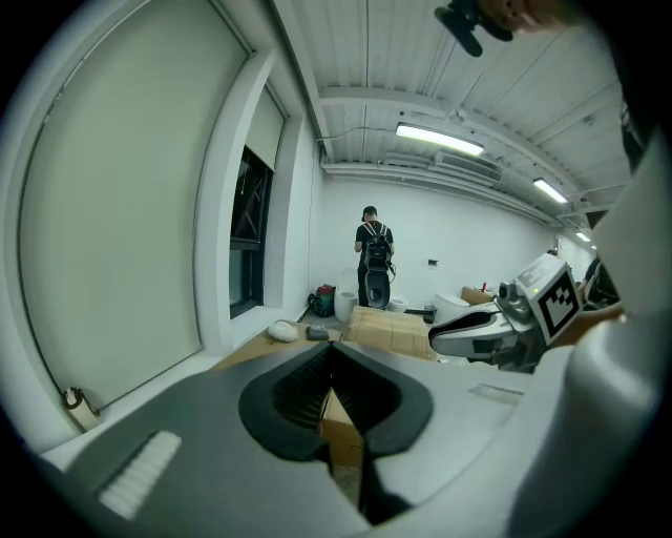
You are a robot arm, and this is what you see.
distance the surface at (x=406, y=369) to the surface at (x=477, y=291) - 3.6 m
more distant: the surface at (x=394, y=240) or the surface at (x=406, y=369) - The surface at (x=394, y=240)
distant one of the surface at (x=341, y=190), the surface at (x=408, y=170) - The surface at (x=341, y=190)
camera range to the surface at (x=343, y=212) - 2.8 m
